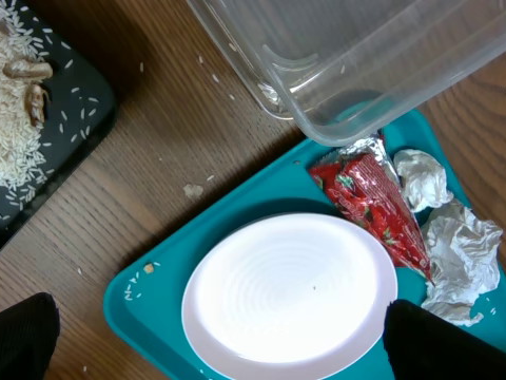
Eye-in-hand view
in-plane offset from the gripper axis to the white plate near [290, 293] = Right: 0.061 m, then down: 0.146 m.
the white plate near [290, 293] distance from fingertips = 0.228 m.
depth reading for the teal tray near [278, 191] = 0.272 m.
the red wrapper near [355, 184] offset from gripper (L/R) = Right: 0.096 m.
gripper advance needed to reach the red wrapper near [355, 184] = 0.152 m.
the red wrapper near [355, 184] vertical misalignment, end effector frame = Down: 0.032 m.
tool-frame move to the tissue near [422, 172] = Right: 0.145 m, then down: 0.025 m, then forward: 0.158 m.
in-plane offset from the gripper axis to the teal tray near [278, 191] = Right: 0.045 m, then down: 0.048 m.
